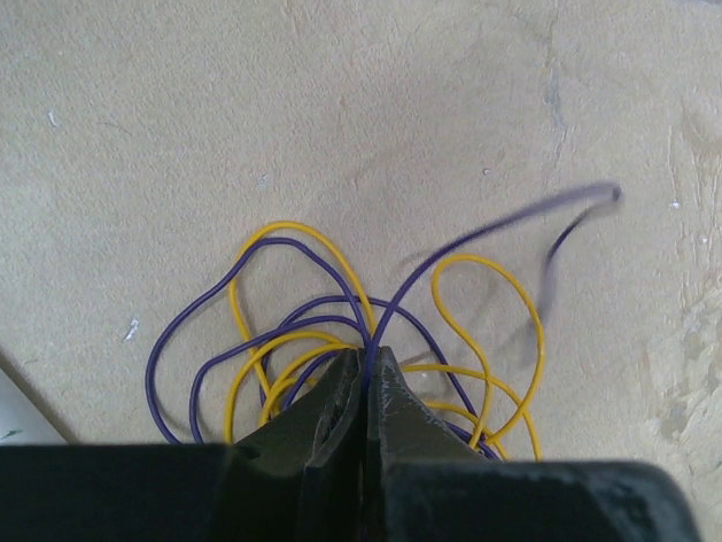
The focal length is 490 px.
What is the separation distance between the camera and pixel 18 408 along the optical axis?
0.13m

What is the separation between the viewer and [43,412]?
13.6cm

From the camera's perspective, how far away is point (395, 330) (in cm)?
15.7

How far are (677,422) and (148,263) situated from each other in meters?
0.20

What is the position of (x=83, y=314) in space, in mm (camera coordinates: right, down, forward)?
(-75, 12, 138)

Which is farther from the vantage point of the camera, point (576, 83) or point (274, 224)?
point (576, 83)

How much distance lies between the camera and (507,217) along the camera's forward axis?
164mm

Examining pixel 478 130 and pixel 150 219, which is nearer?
pixel 150 219

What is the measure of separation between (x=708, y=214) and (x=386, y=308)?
5.33 inches

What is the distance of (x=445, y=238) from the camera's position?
159 mm

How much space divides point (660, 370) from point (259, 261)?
15.4cm

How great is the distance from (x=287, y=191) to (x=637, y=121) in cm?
13.0

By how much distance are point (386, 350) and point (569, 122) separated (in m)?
0.10

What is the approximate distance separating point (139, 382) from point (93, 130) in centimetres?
7.0

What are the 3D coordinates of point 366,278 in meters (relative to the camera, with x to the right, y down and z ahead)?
(0.002, 0.002, 0.154)

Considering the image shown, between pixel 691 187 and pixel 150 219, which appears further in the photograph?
pixel 691 187

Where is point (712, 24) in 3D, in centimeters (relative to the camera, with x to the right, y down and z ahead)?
(13.5, -9.5, 18.0)

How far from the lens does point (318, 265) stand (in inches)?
5.94

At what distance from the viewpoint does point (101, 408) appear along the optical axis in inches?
5.49

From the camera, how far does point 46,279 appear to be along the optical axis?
0.445 ft

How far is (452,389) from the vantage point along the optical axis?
0.16 meters
